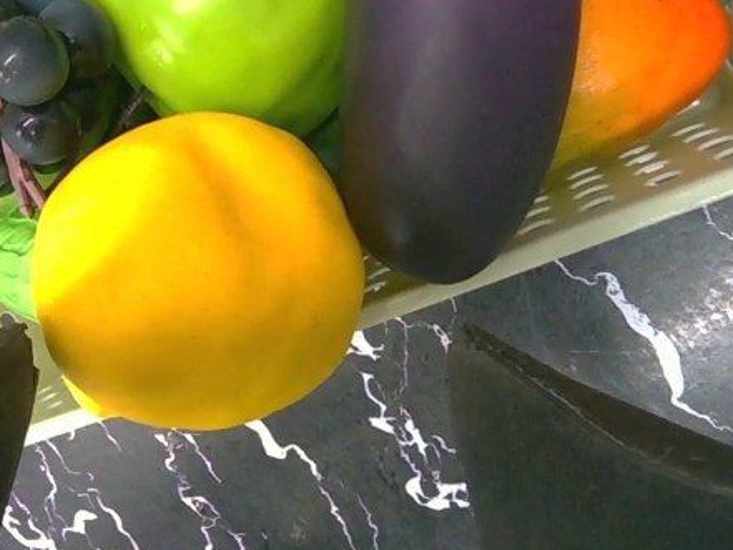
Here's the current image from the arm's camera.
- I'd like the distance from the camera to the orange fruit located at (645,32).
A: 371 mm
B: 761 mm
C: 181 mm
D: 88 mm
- C
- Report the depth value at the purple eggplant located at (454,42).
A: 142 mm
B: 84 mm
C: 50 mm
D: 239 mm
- A
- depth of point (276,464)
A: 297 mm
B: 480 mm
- A
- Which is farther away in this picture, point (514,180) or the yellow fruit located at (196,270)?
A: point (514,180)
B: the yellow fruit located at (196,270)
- A
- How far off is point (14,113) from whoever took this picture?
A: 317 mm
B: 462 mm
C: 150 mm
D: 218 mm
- C
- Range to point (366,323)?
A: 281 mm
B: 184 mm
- B
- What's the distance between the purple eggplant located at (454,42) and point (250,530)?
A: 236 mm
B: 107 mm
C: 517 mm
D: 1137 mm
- A
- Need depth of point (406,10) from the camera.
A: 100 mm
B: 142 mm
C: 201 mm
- B
